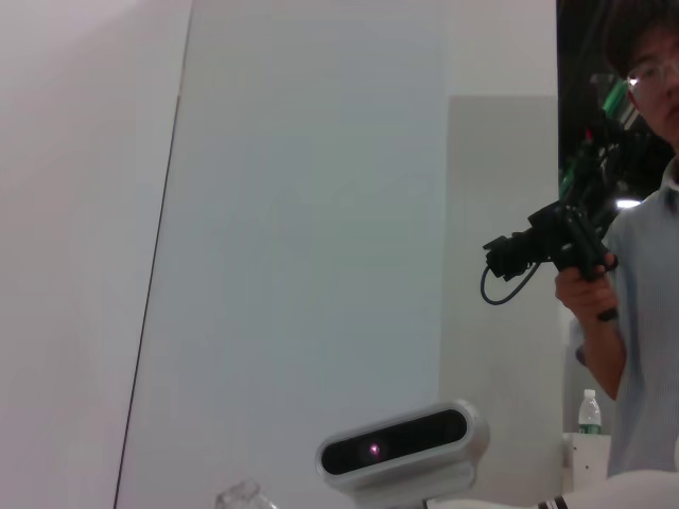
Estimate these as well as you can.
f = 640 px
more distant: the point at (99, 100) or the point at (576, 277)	point at (576, 277)
